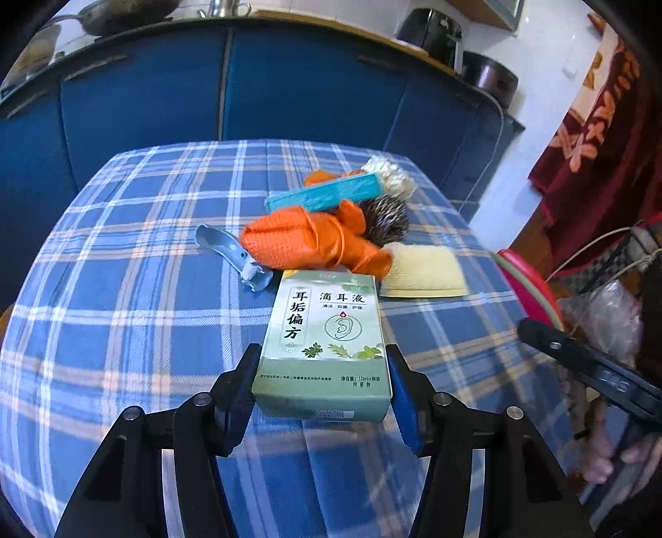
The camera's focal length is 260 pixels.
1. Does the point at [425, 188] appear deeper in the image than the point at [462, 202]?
no
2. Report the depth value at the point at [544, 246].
31 inches
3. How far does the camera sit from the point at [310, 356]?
4 inches
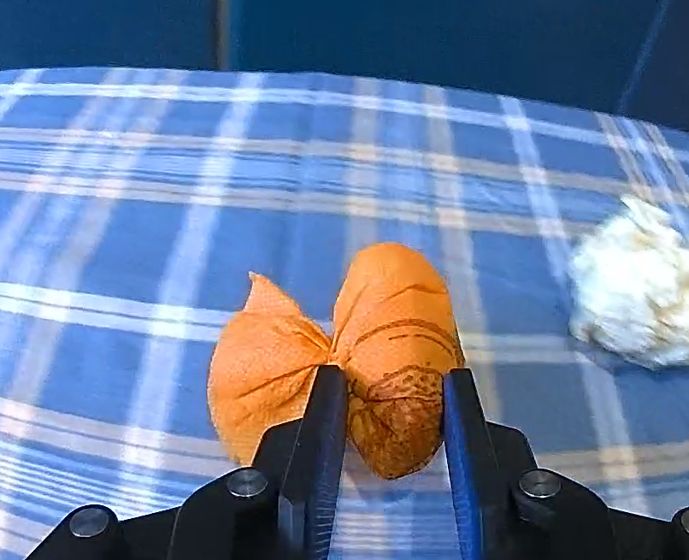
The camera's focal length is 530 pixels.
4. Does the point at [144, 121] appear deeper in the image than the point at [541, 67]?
no
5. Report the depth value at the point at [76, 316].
7 inches
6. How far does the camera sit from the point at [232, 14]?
16 inches
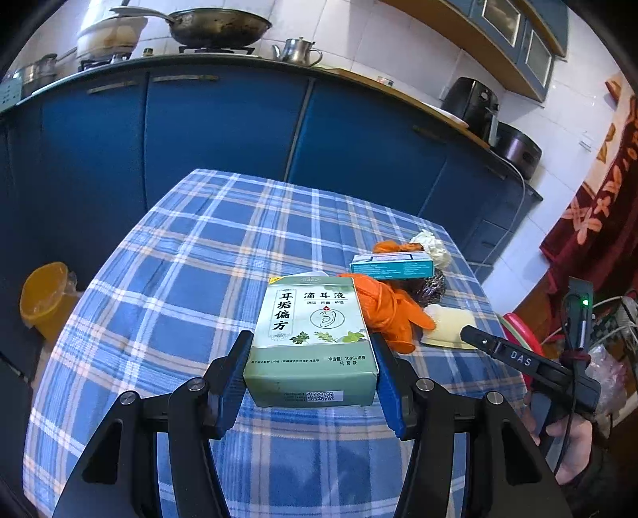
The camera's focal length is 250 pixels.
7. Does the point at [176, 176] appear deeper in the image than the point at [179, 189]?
yes
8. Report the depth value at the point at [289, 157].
22 inches
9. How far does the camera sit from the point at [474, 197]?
30 inches
